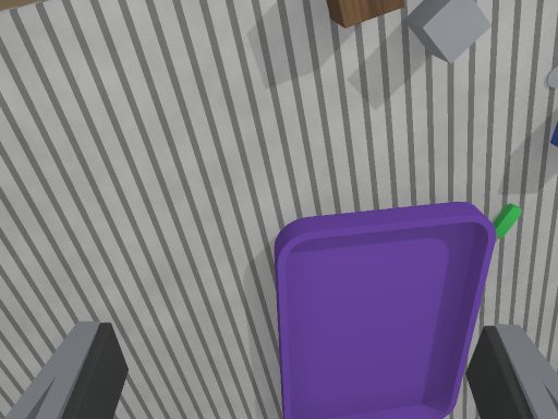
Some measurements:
Say the depth of the plug at pixel column 506, row 219. Answer: Roughly 469 mm from the viewpoint.
From the viewpoint of this shot, is the spot at column 425, row 416 under 300 mm away? (yes/no) Answer: no
Of the block at pixel column 447, row 26 and the tray at pixel column 379, row 310, which sits deeper in the scene? Answer: The tray is the farther one.
What is the distance between the camera and the spot at column 144, row 343? Answer: Looks like 499 mm.
Is the spot at column 93, row 9 in excess of 490 mm from the lens? (yes/no) Answer: no
the spot at column 235, row 375 or the spot at column 327, row 58 nearer to camera Answer: That's the spot at column 327, row 58.
What's the z-distance of the spot at column 58, row 32 from the camera? Answer: Estimated at 338 mm.
